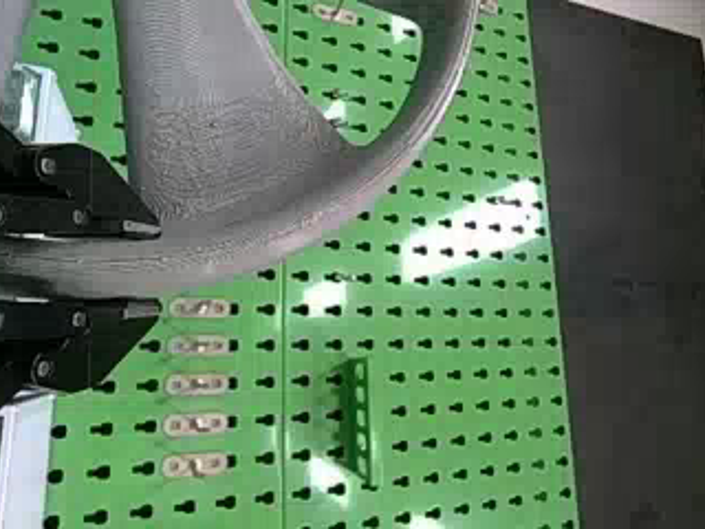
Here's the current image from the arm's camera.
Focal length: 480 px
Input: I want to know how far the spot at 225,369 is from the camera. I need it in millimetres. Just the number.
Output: 633
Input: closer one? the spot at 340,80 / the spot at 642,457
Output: spot at 340,80
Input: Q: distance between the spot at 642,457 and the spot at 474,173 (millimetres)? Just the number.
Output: 663
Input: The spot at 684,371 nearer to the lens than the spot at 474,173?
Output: nope
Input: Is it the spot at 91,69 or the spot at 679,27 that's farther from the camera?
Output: spot at 679,27
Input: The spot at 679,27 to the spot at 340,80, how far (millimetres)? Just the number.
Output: 1143
